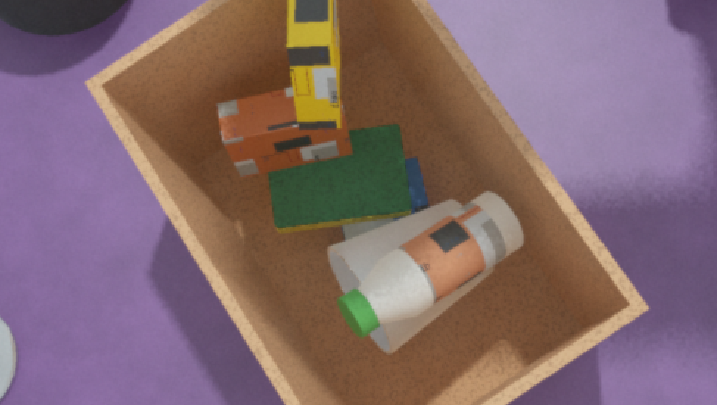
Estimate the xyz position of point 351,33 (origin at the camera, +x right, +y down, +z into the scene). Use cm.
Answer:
(-0.6, -13.1, 76.0)

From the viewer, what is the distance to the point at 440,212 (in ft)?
2.28

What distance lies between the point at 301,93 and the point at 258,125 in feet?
0.28

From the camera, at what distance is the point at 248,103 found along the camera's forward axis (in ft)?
2.21

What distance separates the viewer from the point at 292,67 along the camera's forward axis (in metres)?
0.57

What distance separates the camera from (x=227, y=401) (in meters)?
0.78

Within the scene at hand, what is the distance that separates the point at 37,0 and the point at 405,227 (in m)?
0.35

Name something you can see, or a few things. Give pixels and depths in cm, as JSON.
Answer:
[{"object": "sponge", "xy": [345, 184], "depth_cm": 73.3}, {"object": "box", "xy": [314, 41], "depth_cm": 56.1}]

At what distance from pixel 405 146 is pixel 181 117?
188 mm

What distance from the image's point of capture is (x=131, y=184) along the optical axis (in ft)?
2.68

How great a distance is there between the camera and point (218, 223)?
0.71m

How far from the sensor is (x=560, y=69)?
79.8cm

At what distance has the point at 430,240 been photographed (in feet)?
2.07

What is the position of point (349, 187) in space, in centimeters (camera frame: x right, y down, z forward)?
(-0.7, -1.1, 73.3)

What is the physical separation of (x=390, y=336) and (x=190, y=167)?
0.727ft
